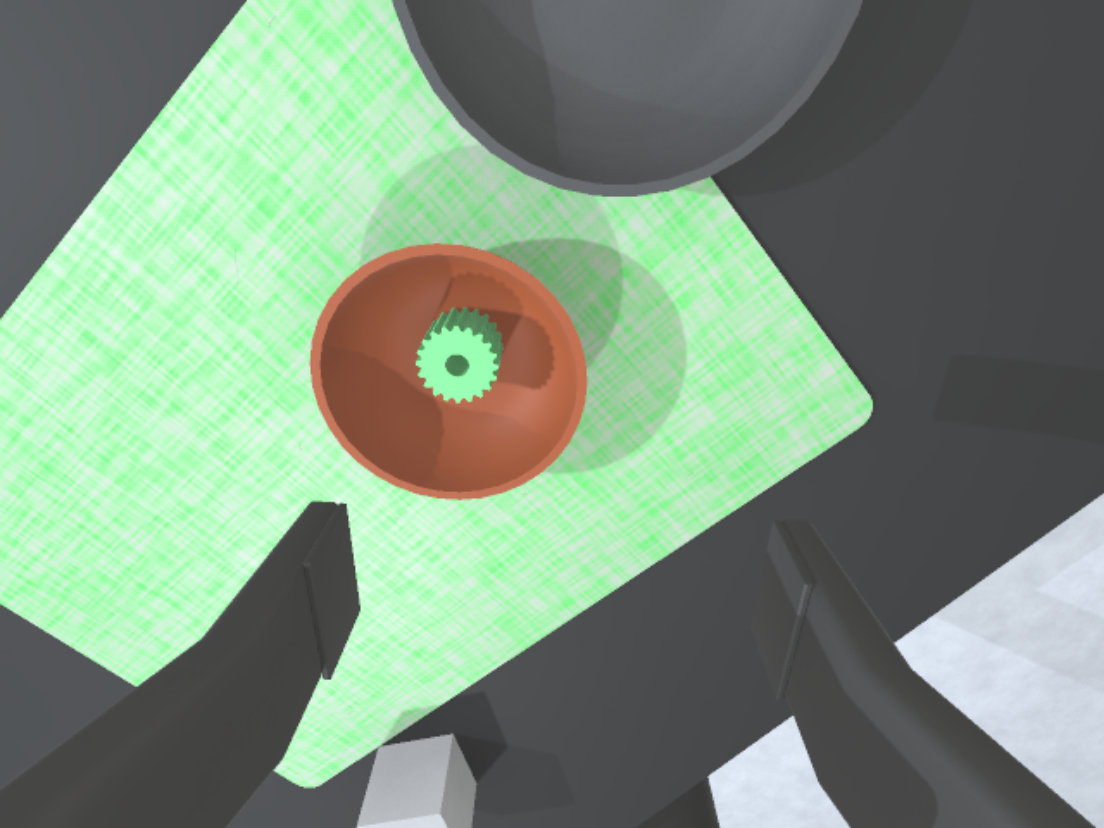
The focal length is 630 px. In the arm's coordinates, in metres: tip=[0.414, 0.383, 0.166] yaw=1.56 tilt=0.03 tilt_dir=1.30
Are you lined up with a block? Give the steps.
Block: pixel (420, 787)
Going straight down, the gripper lands at: (555, 346)
Offset right in the picture ≈ -0.054 m
Offset up in the picture ≈ -0.203 m
Picture right, in the arm's axes = (cos(yaw), sin(yaw)) = (cos(1.56), sin(1.56)) = (0.011, 1.000)
Picture up, in the arm's axes = (-sin(yaw), cos(yaw)) = (-1.000, 0.011)
Move = offset right × picture right + offset up × picture up = -0.054 × (0.011, 1.000) + (-0.203) × (-1.000, 0.011) = (0.202, -0.056) m
New position = tip + move = (0.414, 0.383) + (0.202, -0.056) = (0.616, 0.327) m
Distance to move = √(0.202² + (-0.056)²) = 0.210 m
Lined up (within 0.02 m)? 0.210 ≥ 0.02, so no
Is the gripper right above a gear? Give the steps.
Gear: pixel (466, 342)
Going straight down, the gripper lands at: (555, 346)
Offset right in the picture ≈ -0.026 m
Offset up in the picture ≈ 0.005 m
Picture right, in the arm's axes = (cos(yaw), sin(yaw)) = (cos(1.56), sin(1.56)) = (0.011, 1.000)
Picture up, in the arm's axes = (-sin(yaw), cos(yaw)) = (-1.000, 0.011)
Move = offset right × picture right + offset up × picture up = -0.026 × (0.011, 1.000) + 0.005 × (-1.000, 0.011) = (-0.005, -0.026) m
New position = tip + move = (0.414, 0.383) + (-0.005, -0.026) = (0.409, 0.357) m
Distance to move = √((-0.005)² + (-0.026)²) = 0.026 m
Lined up (within 0.02 m)? 0.026 ≥ 0.02, so no
